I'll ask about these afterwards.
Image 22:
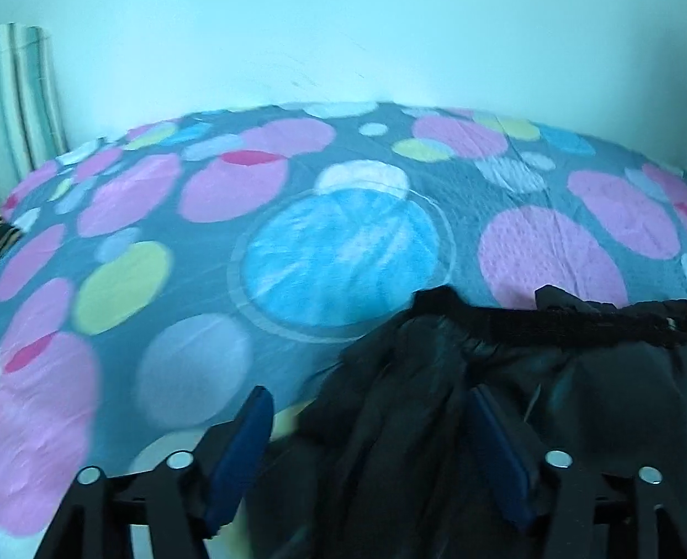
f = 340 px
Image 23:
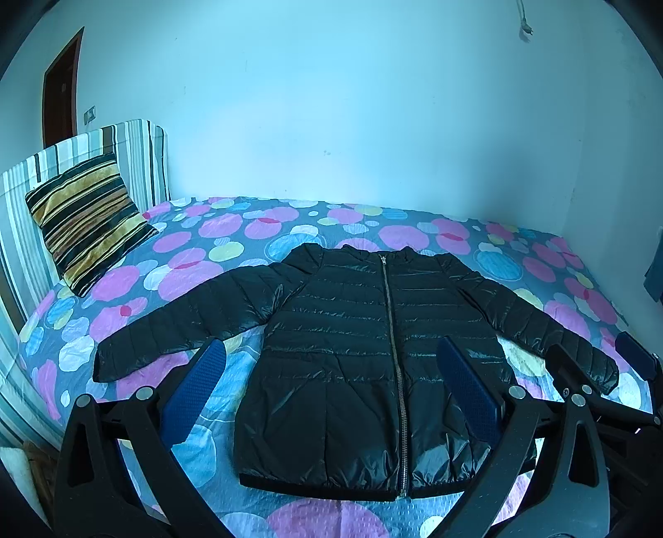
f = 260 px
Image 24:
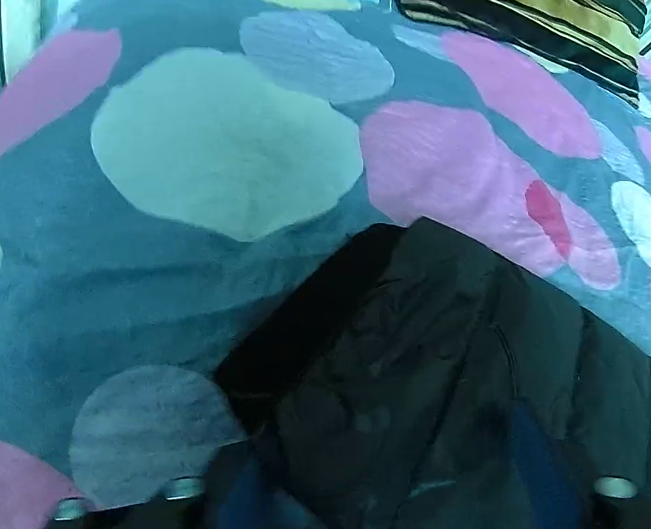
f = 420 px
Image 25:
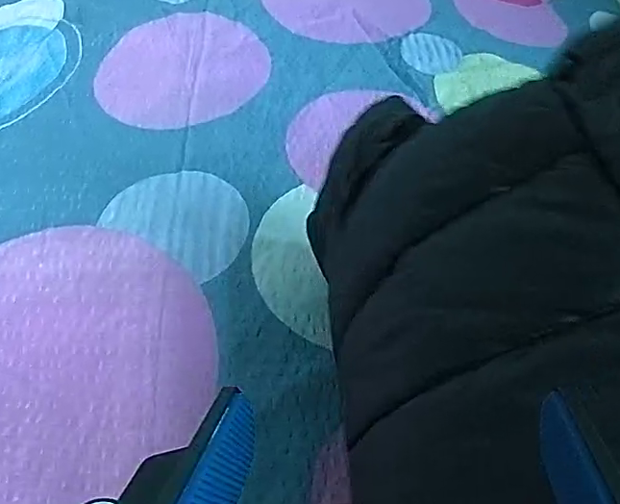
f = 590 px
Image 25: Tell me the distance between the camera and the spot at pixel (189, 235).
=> Somewhere near 0.315 meters.
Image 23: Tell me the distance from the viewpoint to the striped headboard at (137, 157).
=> Approximately 0.761 meters.
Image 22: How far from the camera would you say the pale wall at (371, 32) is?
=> I'd estimate 0.406 meters.
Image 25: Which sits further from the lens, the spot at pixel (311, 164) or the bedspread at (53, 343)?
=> The spot at pixel (311, 164).
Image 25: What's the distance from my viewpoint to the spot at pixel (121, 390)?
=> Roughly 0.252 meters from the viewpoint.
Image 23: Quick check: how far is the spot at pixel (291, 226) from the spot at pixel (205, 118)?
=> Best guess: 0.634 meters.
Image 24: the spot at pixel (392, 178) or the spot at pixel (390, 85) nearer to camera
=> Going with the spot at pixel (392, 178).
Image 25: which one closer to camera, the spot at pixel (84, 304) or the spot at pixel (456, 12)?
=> The spot at pixel (84, 304), it seems.
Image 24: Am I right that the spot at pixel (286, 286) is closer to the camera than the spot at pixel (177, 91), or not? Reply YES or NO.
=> YES.
